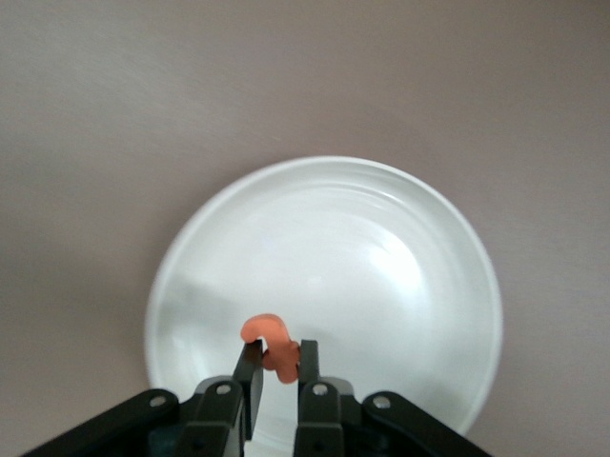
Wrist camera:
Input: From the camera's point of view, is pixel <160, 98> or pixel <495, 401> farther away? Answer in a sentence.
Output: It would be pixel <495, 401>.
Input: Camera-to-pixel <24, 52> range? No need to be exact. Answer in a sentence.
Output: It's about 0.20 meters away.
Input: From this vantage point, how far off is the beige plate @ <381, 248>? No need to be exact. Tell me briefly.
Output: 0.23 meters.
Input: Hey, which is nearer the camera, pixel <167, 167> or pixel <587, 333>? Tell me briefly.
Output: Going with pixel <167, 167>.
